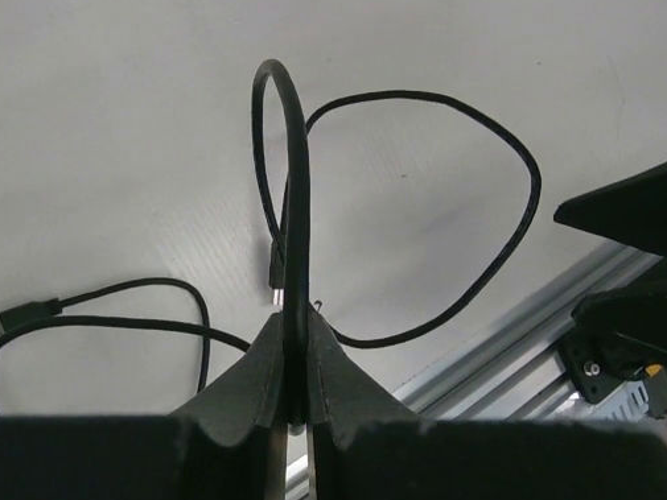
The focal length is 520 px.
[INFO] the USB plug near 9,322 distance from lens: 12.5 inches.
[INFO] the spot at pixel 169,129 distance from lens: 14.5 inches.
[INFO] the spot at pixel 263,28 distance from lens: 15.8 inches.
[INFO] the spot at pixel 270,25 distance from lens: 15.9 inches.
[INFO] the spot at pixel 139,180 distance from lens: 14.1 inches.
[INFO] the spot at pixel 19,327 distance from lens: 12.6 inches.
